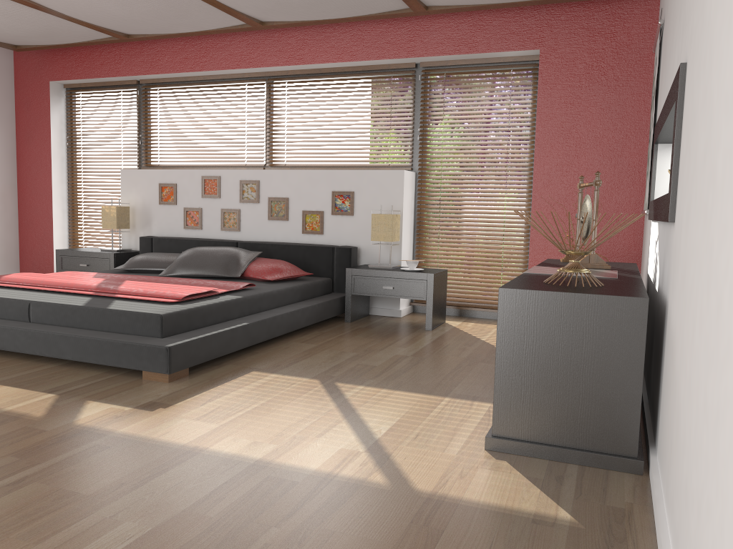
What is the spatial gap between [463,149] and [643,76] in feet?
4.69

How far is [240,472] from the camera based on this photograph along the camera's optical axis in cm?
209

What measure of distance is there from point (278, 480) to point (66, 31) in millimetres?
5039

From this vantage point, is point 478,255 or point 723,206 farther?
point 478,255

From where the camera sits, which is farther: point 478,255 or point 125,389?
point 478,255

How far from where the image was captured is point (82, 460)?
216 cm

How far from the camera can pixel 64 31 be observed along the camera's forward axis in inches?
217

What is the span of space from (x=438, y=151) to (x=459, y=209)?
52 cm

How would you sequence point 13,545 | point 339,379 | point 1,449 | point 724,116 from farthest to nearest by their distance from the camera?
1. point 339,379
2. point 1,449
3. point 13,545
4. point 724,116

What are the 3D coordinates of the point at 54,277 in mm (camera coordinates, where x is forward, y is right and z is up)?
(4291, -2107, -22)

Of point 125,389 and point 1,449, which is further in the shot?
point 125,389

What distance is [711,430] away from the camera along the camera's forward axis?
1093 millimetres

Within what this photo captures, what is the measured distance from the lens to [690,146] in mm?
1751

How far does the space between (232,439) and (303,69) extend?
13.3ft

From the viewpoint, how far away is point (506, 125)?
16.6 ft

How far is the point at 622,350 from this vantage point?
217 centimetres

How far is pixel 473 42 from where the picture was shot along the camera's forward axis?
16.1ft

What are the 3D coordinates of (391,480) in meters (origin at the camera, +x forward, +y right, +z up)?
(2.07, 0.08, -0.67)

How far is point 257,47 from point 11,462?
4382 millimetres

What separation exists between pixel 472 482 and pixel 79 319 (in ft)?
7.89

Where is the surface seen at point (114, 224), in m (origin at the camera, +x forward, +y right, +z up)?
(5.86, -2.32, 0.47)

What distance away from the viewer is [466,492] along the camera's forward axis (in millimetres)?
1989

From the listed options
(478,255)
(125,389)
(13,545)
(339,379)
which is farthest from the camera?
(478,255)
